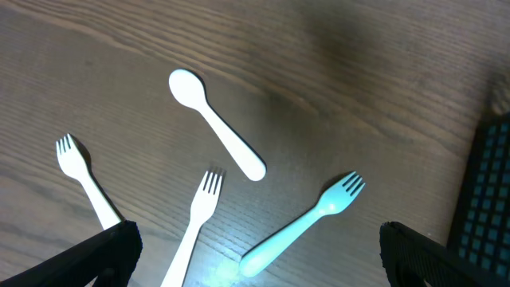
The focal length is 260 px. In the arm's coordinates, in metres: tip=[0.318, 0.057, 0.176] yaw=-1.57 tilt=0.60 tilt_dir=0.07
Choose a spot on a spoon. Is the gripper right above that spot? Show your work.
Spoon: at (186, 87)
Going straight down, the gripper lands at: (263, 199)
Error right in the picture ≈ -0.089 m
Error up in the picture ≈ 0.126 m
Picture right, in the arm's axes = (cos(yaw), sin(yaw)) = (cos(-1.57), sin(-1.57)) = (0.001, -1.000)
Picture up, in the arm's axes = (-sin(yaw), cos(yaw)) = (1.000, 0.001)
Move = error right × picture right + error up × picture up = -0.089 × (0.001, -1.000) + 0.126 × (1.000, 0.001) = (0.126, 0.089) m
New position = tip + move = (0.318, 0.057) + (0.126, 0.089) = (0.444, 0.146) m
Distance to move = √(0.126² + 0.089²) = 0.154 m
Lined up (within 0.02 m)? 0.154 ≥ 0.02, so no
